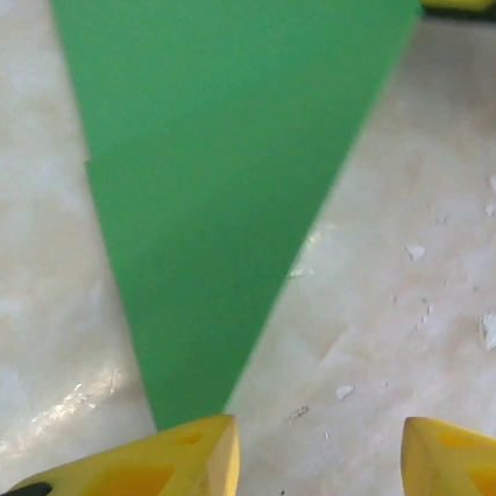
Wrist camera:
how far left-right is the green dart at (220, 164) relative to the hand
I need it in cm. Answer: Probably 3.2 centimetres to the left.
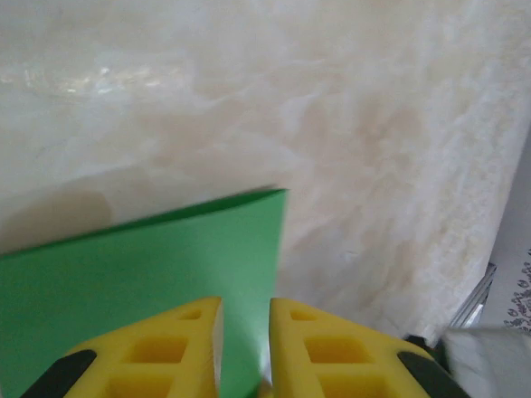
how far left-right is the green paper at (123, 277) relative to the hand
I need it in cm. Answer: Probably 3.5 centimetres to the left.
